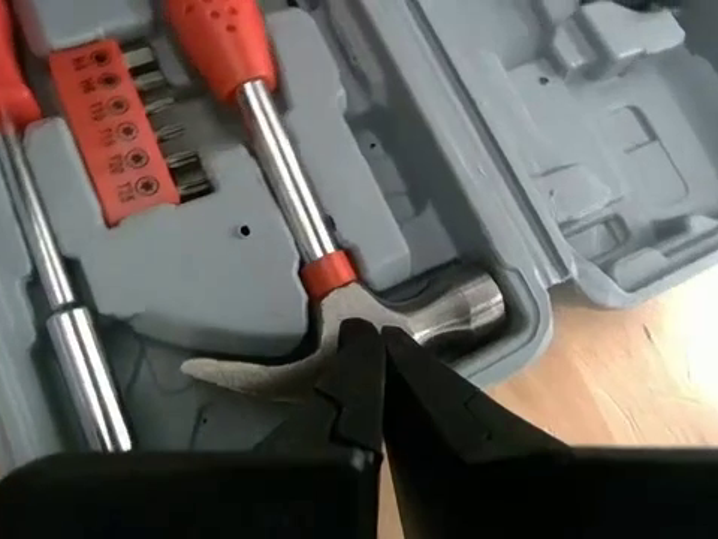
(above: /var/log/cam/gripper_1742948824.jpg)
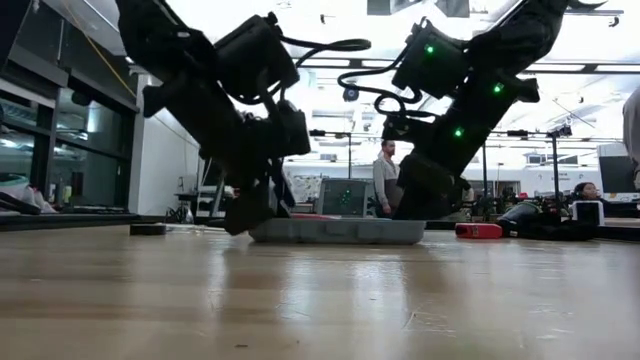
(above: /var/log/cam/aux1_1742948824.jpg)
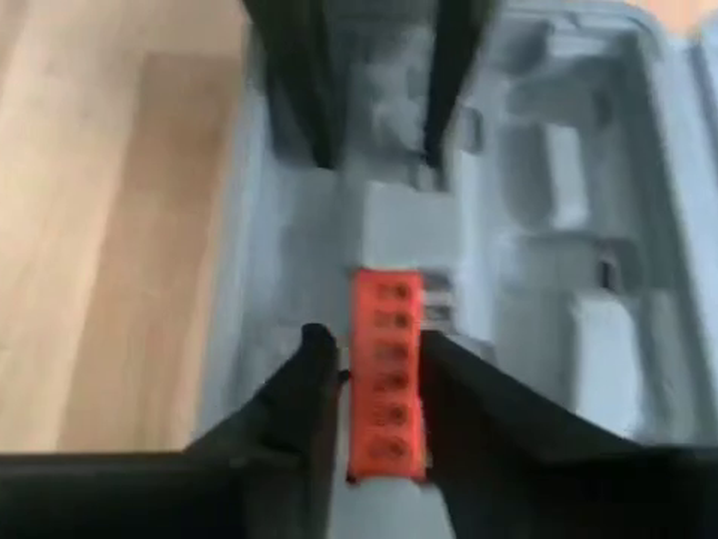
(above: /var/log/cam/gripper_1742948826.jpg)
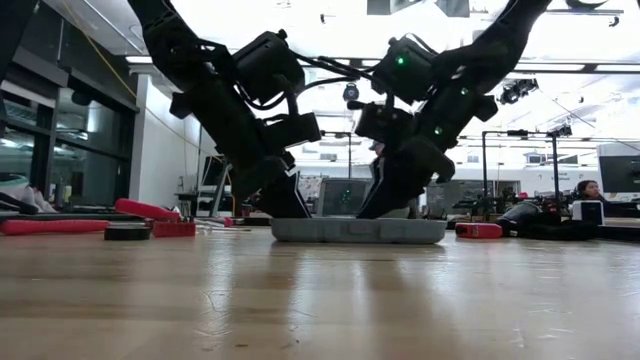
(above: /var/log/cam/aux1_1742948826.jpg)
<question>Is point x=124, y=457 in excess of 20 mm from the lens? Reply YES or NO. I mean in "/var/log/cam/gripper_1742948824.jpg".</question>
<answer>YES</answer>
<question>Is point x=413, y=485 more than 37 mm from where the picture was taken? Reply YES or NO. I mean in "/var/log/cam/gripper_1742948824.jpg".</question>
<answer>YES</answer>
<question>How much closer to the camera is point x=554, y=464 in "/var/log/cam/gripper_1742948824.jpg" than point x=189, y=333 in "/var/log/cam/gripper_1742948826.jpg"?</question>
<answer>97 mm</answer>
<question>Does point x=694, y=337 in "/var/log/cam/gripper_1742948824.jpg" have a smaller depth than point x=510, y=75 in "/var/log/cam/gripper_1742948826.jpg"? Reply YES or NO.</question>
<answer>YES</answer>
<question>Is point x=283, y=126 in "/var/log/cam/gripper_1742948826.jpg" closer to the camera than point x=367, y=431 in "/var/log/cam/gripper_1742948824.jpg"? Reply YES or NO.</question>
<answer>NO</answer>
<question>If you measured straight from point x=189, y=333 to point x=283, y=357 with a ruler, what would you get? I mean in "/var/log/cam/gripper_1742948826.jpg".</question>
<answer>29 mm</answer>
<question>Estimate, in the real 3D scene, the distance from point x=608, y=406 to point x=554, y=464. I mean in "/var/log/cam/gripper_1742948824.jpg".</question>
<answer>98 mm</answer>
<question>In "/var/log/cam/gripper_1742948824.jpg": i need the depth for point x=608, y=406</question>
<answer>122 mm</answer>
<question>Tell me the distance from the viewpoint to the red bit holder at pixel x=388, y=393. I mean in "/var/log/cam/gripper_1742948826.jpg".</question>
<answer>104 mm</answer>
